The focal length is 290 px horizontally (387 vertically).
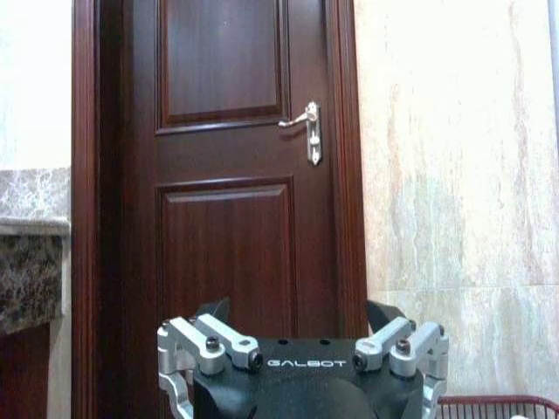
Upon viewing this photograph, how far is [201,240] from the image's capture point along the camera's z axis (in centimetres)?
88.3

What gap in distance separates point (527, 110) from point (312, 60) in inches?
23.01

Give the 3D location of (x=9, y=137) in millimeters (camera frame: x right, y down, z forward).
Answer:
(-810, -168, 829)

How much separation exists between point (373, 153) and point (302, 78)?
296 mm

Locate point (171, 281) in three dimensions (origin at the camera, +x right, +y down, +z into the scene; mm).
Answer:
(-353, 158, 882)

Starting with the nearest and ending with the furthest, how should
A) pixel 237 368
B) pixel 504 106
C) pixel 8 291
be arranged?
pixel 237 368 → pixel 8 291 → pixel 504 106

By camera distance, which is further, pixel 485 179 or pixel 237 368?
pixel 485 179

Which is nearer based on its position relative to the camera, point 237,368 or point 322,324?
point 237,368

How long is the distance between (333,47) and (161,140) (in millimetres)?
569

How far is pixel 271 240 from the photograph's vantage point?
0.868 m

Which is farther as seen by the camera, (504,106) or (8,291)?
(504,106)

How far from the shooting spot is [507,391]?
0.693 meters

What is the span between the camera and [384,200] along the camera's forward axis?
752mm

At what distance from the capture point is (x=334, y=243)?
0.848m

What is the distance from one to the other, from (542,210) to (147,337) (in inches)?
44.28

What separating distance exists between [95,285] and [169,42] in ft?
1.994

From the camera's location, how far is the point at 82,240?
0.782 meters

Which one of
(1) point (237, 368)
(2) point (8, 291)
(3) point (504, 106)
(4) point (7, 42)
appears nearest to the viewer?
(1) point (237, 368)

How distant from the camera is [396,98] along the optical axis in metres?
0.768

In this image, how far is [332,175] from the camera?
825 mm

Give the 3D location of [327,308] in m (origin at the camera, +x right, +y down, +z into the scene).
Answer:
(0.126, 0.210, 0.842)

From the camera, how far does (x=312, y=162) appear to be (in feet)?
2.841

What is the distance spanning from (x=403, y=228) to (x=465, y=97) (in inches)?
12.22
